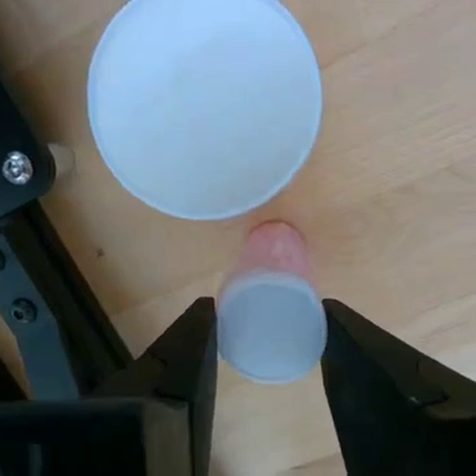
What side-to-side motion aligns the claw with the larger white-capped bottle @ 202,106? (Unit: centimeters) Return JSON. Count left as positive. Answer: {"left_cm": 1.5}
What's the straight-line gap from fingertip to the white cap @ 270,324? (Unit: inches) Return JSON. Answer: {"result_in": 0.6}
